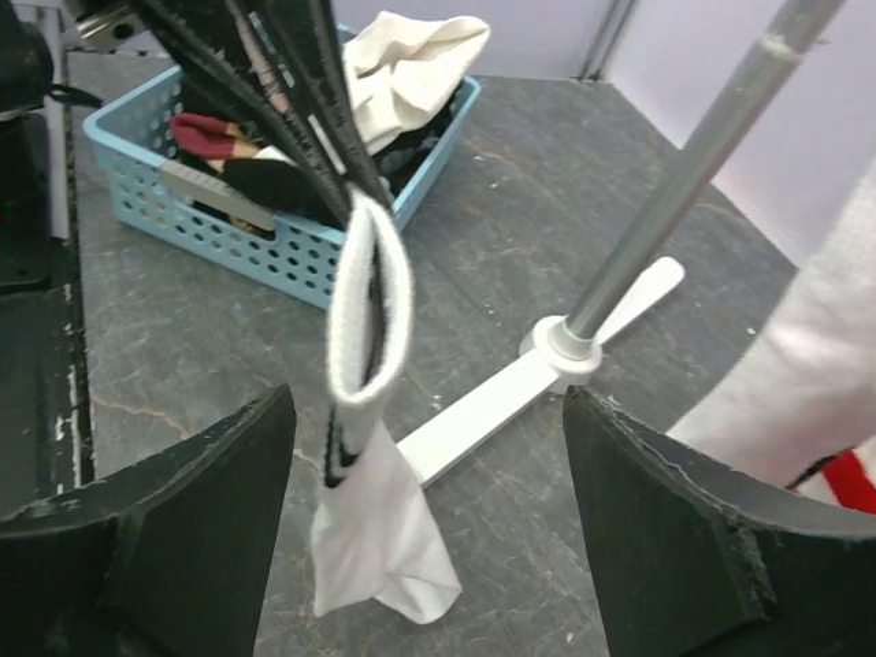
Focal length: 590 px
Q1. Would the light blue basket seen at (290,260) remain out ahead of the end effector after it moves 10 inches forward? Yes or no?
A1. No.

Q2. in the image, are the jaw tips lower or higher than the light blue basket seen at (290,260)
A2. Lower.

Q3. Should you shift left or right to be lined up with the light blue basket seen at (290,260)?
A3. left

